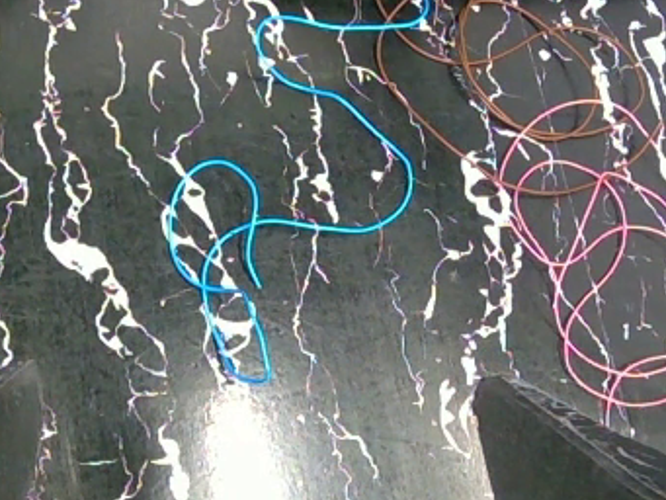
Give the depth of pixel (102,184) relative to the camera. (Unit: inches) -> About 14.1 inches.
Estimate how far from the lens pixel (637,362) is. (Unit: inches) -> About 16.7 inches.
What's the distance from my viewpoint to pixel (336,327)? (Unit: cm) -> About 37.8 centimetres.
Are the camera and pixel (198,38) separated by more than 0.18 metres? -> Yes.
